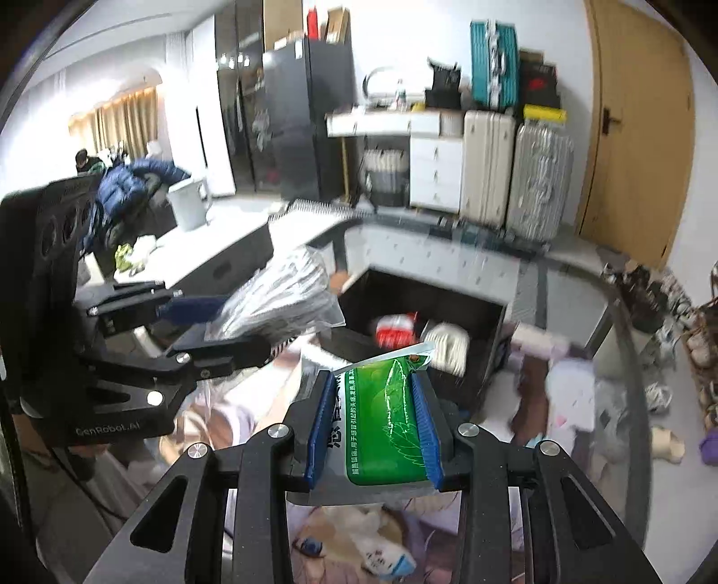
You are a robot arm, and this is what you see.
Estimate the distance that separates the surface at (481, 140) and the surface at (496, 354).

Around 60.5 inches.

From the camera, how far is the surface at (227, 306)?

Around 6.1 inches.

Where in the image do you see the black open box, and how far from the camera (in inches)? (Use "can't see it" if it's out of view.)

(475, 314), 12.0 inches

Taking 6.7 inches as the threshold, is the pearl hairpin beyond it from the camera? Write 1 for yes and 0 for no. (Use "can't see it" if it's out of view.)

can't see it

